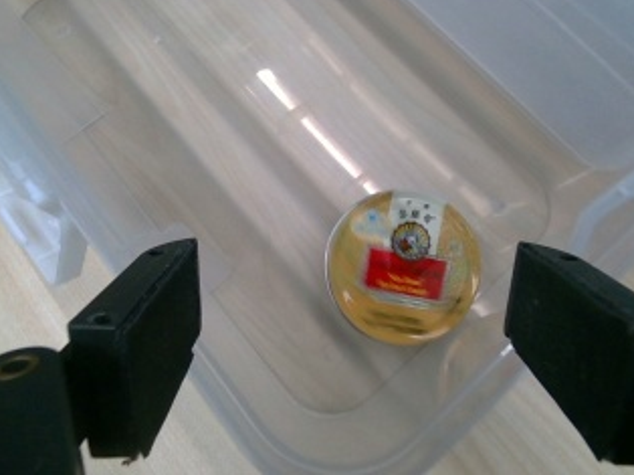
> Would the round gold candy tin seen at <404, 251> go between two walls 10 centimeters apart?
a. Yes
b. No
a
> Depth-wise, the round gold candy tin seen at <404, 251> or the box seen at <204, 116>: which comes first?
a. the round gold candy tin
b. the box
a
